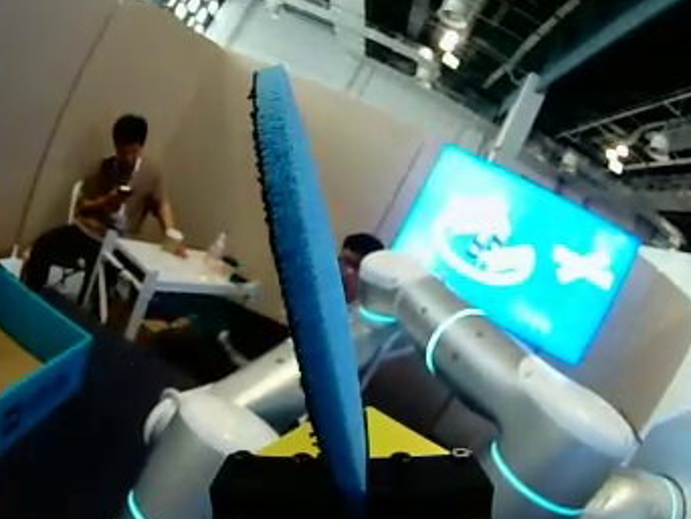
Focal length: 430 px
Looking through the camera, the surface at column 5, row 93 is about 147.7 centimeters away.
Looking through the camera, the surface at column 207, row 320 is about 201.8 centimeters away.
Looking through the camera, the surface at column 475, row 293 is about 188.0 centimeters away.
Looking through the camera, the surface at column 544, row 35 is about 517.8 centimeters away.
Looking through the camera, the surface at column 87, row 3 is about 164.1 centimeters away.
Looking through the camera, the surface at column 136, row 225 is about 233.7 centimeters away.
